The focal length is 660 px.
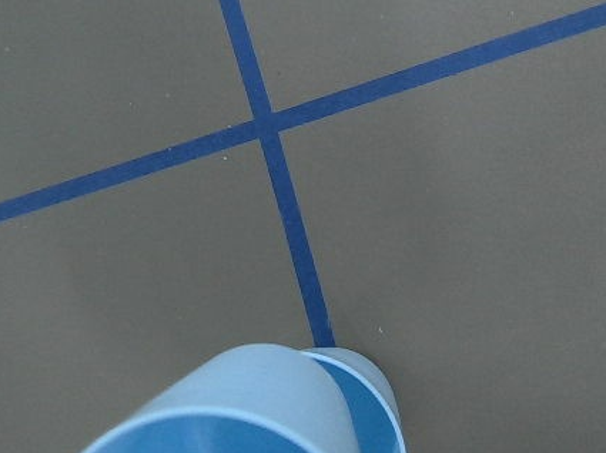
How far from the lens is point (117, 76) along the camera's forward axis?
346mm

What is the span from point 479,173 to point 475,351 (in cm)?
8.3

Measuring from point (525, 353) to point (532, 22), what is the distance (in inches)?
6.08

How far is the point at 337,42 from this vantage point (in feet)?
1.057

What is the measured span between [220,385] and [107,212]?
0.645 feet

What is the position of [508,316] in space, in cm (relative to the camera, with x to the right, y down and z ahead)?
(9.4, 4.1, 30.3)

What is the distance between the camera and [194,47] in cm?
33.8

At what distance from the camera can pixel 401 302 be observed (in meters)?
0.313

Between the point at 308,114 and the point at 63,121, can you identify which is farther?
the point at 63,121

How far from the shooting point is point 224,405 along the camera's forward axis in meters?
0.156

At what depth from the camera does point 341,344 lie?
0.318m

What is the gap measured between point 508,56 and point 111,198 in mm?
211

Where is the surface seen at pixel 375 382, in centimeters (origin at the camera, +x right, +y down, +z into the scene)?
(3.1, 6.7, 28.5)

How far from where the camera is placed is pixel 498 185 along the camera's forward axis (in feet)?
1.000

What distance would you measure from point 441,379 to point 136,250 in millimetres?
164

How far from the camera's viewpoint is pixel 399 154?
12.38 inches

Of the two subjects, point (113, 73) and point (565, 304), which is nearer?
point (565, 304)

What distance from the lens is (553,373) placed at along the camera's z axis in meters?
0.298

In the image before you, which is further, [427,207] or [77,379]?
[77,379]

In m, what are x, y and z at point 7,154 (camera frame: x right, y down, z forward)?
(-0.160, -0.039, 0.358)

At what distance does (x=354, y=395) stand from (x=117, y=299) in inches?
5.14
